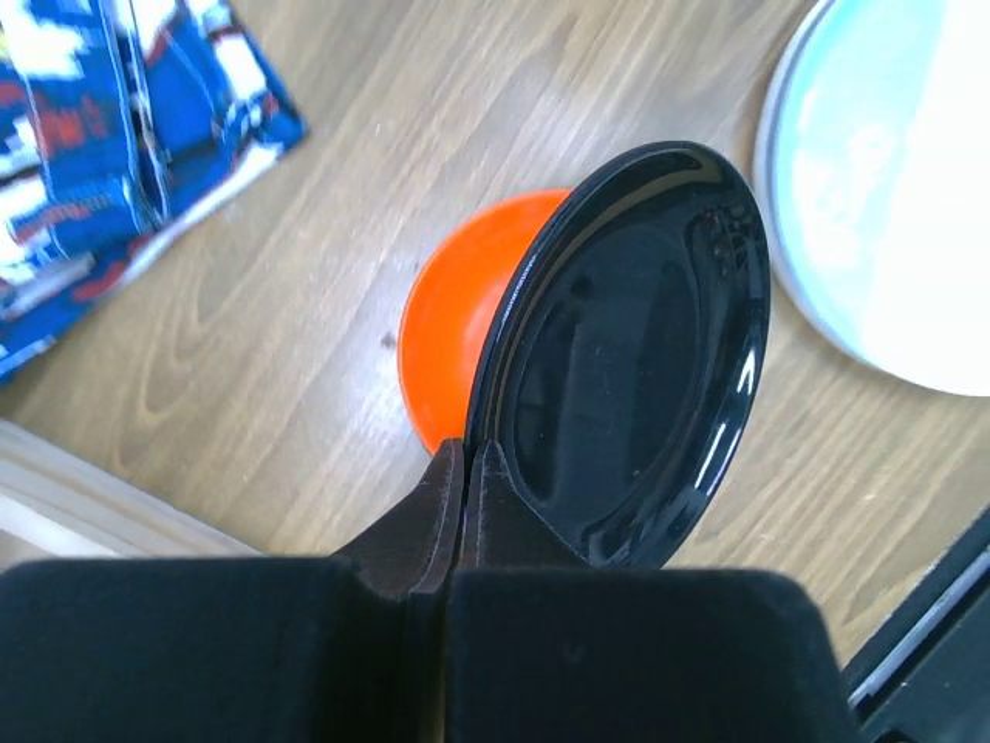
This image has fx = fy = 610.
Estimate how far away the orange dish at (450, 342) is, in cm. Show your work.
Real size ≈ 11.2 cm
Edge pixels: (410, 420), (508, 199)
Size in pixels = √((508 - 410)² + (420 - 199)²) = 242 px
Depth = focal length × real size / size in pixels = 610 × 11.2 / 242 = 28.2 cm
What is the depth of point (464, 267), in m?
0.283
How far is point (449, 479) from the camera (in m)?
0.114
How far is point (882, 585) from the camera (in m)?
0.322
